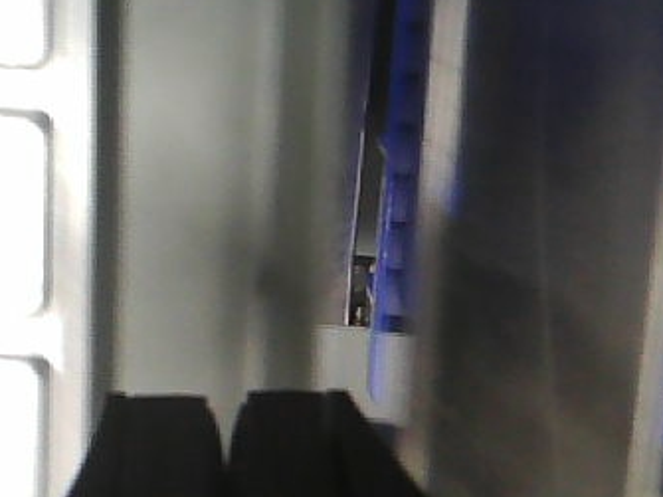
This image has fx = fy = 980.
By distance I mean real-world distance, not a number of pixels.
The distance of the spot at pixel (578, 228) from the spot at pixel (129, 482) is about 11 centimetres.
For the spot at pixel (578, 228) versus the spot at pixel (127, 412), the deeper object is the spot at pixel (578, 228).
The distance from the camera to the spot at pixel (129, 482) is 10 centimetres.
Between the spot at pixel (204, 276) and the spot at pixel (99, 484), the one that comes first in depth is the spot at pixel (99, 484).
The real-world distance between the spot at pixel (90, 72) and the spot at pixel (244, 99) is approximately 3 centimetres.
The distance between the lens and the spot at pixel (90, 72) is 17 centimetres.
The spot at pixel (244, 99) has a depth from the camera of 18 centimetres.
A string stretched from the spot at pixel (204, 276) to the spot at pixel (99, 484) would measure 9 centimetres.
